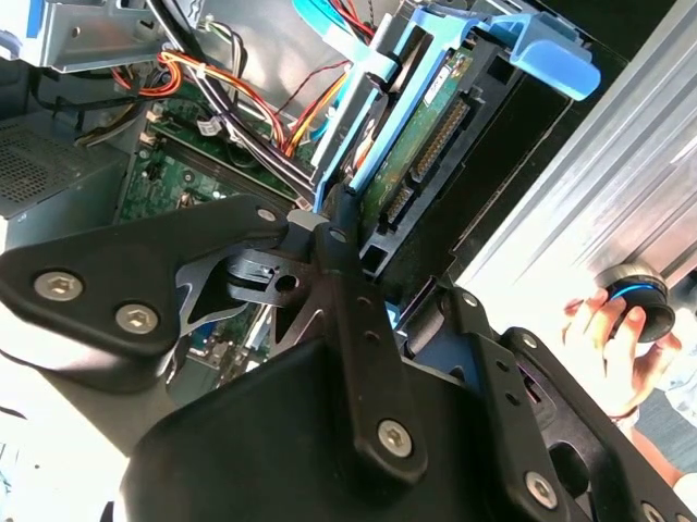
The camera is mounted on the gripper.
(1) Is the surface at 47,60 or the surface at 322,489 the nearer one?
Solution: the surface at 322,489
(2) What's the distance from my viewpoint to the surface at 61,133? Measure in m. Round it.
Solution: 0.38 metres
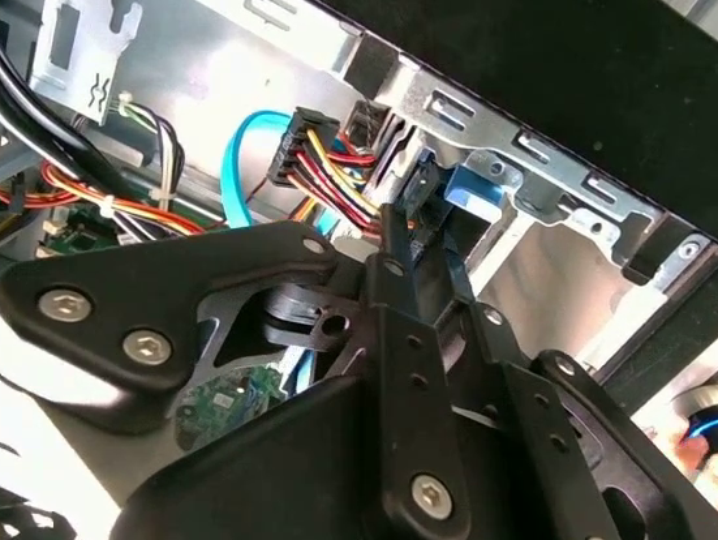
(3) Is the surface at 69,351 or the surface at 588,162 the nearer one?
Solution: the surface at 69,351
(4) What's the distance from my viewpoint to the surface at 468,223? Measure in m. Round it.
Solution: 0.16 metres
